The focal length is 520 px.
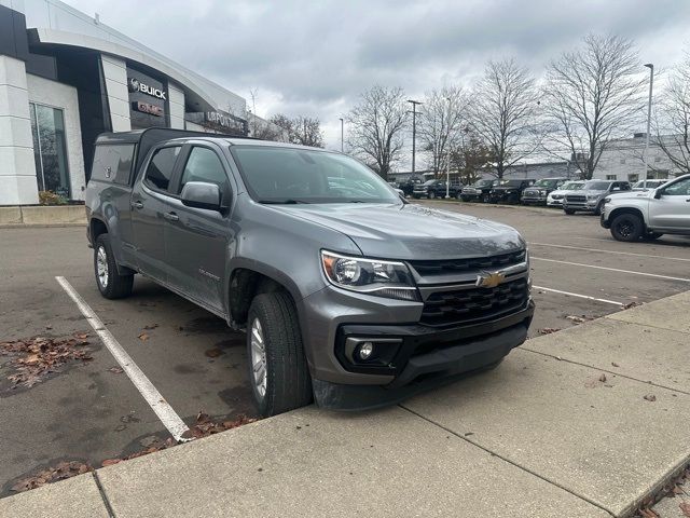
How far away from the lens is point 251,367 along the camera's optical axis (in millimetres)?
3537

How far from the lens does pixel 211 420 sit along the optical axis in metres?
3.47

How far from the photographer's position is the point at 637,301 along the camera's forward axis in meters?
6.94

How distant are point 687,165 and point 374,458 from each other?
40351mm

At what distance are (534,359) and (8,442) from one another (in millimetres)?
3757

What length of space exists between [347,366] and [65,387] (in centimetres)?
240

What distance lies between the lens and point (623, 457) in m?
2.82

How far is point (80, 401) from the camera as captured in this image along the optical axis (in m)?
3.69

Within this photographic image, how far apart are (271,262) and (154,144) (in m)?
3.36

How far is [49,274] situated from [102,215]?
282cm

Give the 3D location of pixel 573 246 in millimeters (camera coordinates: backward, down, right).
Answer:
(-13102, -310, 5698)

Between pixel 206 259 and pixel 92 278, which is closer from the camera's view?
pixel 206 259

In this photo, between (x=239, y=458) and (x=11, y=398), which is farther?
(x=11, y=398)

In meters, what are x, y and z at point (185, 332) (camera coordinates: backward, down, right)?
(-5.30, 0.75, -1.61)

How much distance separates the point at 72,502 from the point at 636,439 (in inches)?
117

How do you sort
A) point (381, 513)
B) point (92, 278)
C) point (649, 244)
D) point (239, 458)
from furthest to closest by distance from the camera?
point (649, 244) > point (92, 278) > point (239, 458) > point (381, 513)

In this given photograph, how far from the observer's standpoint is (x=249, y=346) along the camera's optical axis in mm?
3562

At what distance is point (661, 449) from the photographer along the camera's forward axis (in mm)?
2900

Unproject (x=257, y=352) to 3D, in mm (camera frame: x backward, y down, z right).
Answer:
(-3471, 617, -582)

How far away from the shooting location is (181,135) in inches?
237

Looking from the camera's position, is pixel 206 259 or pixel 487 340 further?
pixel 206 259

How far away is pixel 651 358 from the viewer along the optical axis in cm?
442

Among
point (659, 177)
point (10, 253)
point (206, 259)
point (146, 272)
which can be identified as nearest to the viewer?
point (206, 259)
